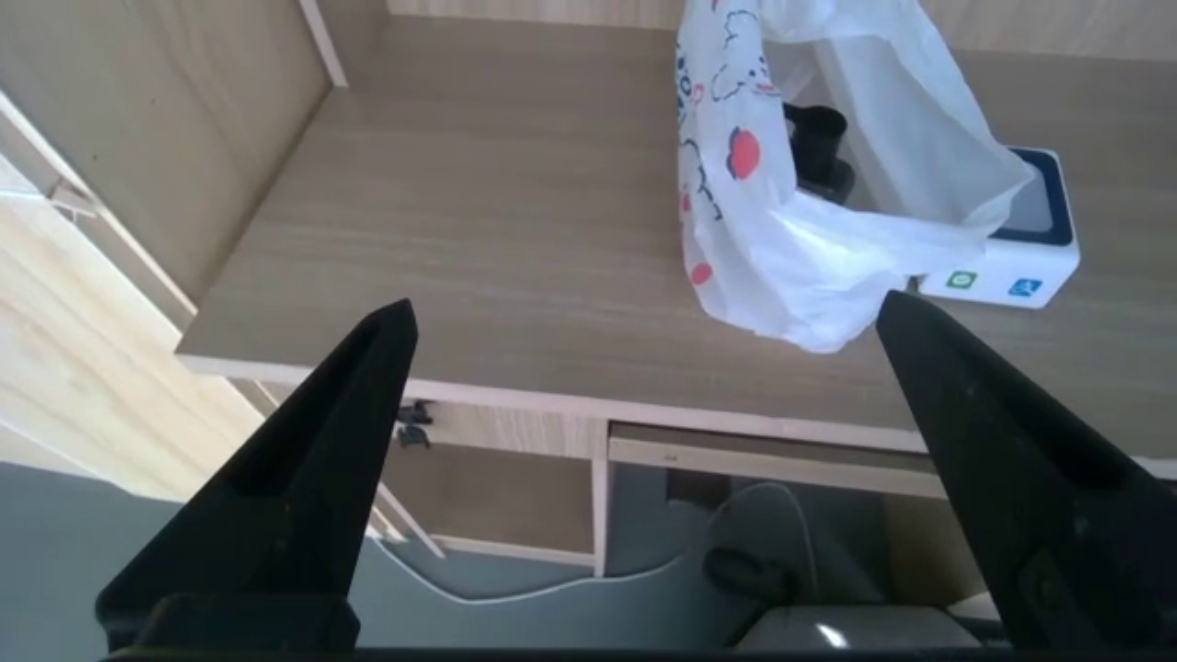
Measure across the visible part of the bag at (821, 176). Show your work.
True span ≈ 22.6 cm
Endpoints: (679, 176), (1034, 176)
Span in pixels = 1034 − 679 = 355 px
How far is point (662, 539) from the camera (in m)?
1.057
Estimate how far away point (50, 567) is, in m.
1.113
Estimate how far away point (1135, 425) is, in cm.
41.5
